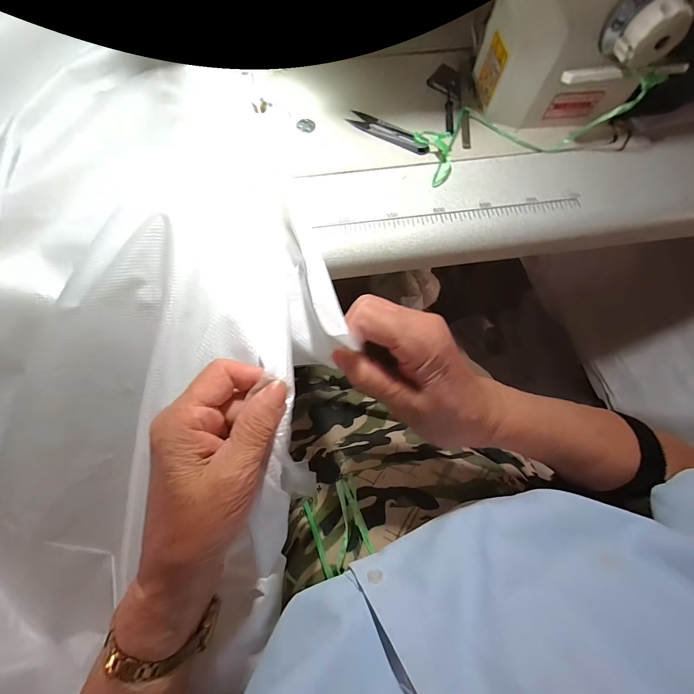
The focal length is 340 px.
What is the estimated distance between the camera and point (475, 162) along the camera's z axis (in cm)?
36.1

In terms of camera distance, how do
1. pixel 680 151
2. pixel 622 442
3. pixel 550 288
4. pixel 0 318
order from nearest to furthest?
pixel 622 442 → pixel 0 318 → pixel 680 151 → pixel 550 288

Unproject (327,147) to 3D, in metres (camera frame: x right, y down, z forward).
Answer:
(-0.021, -0.220, 0.373)

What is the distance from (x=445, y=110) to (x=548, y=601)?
1.473ft

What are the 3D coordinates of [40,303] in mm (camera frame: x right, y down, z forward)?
(-252, -36, 278)

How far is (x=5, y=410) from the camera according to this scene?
29.5 centimetres

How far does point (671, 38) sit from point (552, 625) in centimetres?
43.2

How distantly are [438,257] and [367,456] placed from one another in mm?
218

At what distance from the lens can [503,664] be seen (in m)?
0.149

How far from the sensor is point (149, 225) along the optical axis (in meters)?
0.276

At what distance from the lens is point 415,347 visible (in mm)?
193

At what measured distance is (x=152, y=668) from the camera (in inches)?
6.57

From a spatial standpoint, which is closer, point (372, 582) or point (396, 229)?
point (372, 582)

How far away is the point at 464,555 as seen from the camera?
19.9 cm

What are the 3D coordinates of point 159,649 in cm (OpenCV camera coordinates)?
(-9.2, 14.8, 16.5)

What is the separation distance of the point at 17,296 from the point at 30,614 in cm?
33.6

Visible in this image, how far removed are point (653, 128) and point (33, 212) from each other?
0.616 m

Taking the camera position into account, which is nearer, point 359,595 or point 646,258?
point 359,595

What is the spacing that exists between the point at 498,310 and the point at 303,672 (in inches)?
34.46

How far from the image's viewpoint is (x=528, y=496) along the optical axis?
226 millimetres

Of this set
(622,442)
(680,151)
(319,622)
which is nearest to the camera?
(319,622)

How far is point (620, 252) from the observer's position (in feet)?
1.863

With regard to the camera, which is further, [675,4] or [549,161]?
[549,161]
